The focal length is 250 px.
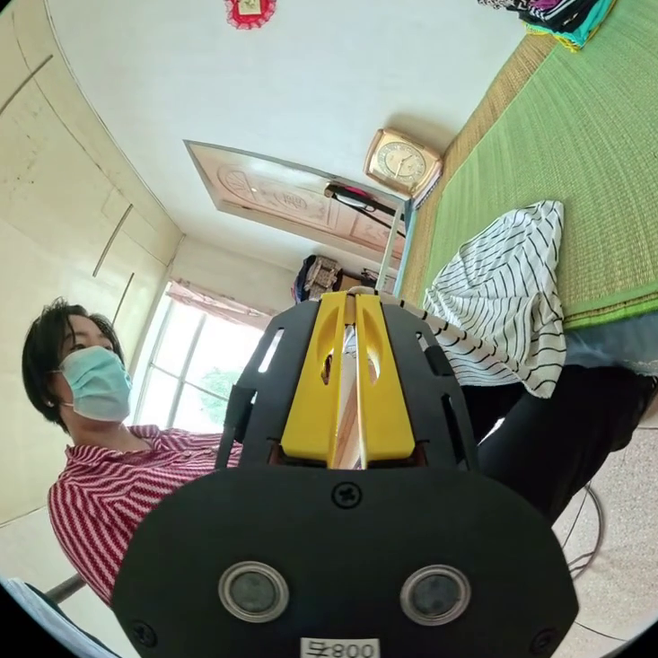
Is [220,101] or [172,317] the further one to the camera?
[172,317]

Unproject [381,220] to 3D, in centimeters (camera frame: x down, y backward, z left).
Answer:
(-69.0, -148.4, -33.2)

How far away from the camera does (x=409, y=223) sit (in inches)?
48.45

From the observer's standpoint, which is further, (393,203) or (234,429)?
(393,203)

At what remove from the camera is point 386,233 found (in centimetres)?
180.5

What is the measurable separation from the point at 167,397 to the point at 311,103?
3.571 meters

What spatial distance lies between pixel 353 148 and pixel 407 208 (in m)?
0.445

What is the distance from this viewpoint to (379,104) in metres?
0.783

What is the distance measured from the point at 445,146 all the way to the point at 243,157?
126.3 centimetres

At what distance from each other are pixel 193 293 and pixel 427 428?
3.291m

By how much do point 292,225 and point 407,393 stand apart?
2.324 metres

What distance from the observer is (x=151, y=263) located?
8.364 feet

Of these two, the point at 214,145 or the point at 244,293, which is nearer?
the point at 214,145

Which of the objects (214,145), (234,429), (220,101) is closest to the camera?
(234,429)

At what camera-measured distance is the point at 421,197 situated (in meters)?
1.087

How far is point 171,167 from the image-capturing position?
1.624 m

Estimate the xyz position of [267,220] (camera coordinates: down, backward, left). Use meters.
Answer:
(-0.991, -2.146, 0.584)

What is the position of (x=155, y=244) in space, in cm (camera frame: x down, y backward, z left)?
(-95.1, -250.2, 210.0)

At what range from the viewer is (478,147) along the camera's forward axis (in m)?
0.601

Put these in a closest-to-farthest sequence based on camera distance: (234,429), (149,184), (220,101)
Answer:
(234,429)
(220,101)
(149,184)

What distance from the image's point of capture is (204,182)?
1736mm

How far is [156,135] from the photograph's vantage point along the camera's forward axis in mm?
1251

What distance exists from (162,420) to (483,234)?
390.6 centimetres
